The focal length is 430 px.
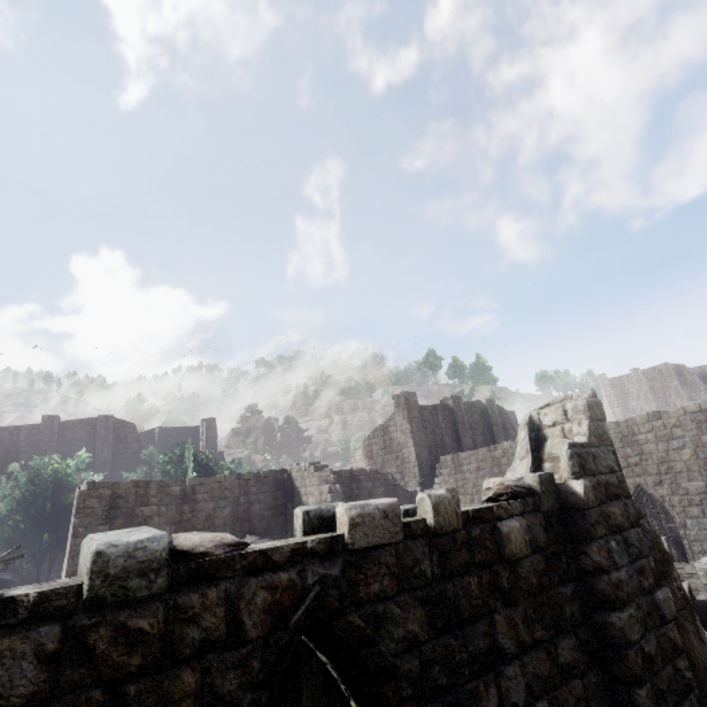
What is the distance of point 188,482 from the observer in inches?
853

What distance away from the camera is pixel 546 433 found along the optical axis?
716 centimetres

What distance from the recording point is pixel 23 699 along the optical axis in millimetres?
2417

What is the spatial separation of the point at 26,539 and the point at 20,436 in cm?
1296

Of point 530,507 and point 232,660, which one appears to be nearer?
point 232,660

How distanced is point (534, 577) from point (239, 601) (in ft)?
11.5

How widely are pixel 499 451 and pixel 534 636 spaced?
20929mm

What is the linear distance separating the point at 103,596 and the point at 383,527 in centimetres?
221

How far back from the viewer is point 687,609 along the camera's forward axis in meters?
6.63

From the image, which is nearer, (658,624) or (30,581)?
(658,624)

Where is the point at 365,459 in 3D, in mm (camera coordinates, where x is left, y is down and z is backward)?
(-894, 8406, -34970)

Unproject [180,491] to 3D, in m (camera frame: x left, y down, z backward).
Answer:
(8.53, 6.73, -21.30)

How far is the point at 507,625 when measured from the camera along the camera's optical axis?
15.1 ft

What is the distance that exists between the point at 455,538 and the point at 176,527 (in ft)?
65.1

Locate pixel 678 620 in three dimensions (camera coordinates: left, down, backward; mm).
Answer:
(-4492, 3687, -6319)

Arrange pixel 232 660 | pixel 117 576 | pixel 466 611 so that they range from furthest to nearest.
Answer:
pixel 466 611
pixel 232 660
pixel 117 576

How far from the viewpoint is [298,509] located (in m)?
4.25

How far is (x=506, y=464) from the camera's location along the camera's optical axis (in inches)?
956

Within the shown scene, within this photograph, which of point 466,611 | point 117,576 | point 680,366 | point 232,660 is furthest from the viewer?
point 680,366

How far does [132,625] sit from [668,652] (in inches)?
242

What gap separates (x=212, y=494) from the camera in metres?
22.2

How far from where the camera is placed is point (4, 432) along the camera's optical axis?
1426 inches

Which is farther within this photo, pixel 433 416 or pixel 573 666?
pixel 433 416
